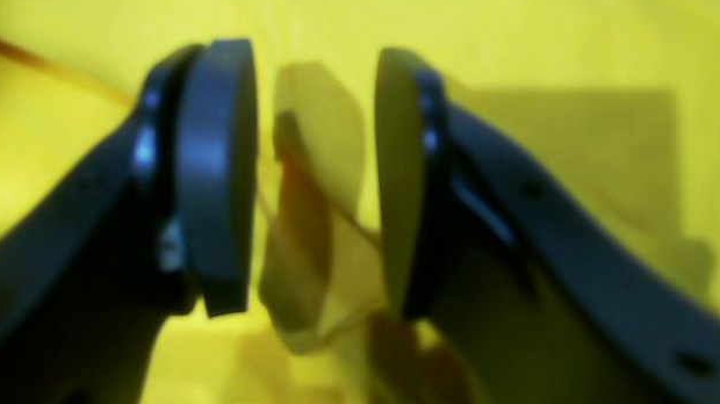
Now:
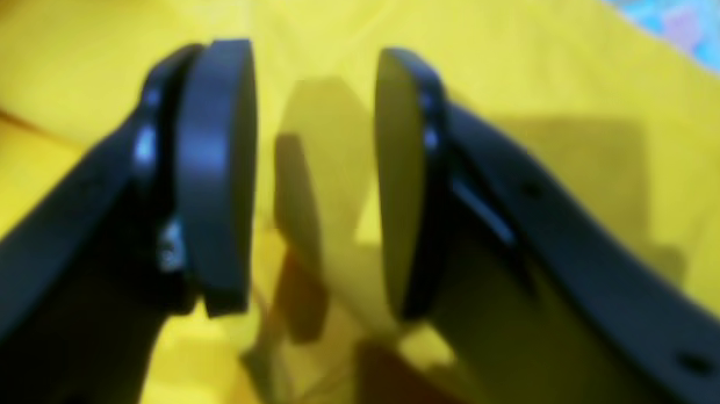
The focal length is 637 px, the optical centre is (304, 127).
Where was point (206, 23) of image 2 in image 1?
out of view
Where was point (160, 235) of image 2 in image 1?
on the gripper
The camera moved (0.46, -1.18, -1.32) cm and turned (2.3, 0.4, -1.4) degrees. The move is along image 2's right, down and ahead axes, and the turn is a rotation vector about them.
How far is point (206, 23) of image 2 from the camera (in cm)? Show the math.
Same point in image 1: out of view, so can't triangulate
Depth by eye ≈ 18.9 cm
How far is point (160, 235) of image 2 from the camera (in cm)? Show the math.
Same point in image 1: it moves with the camera, so can't triangulate
Depth by eye ≈ 9.2 cm
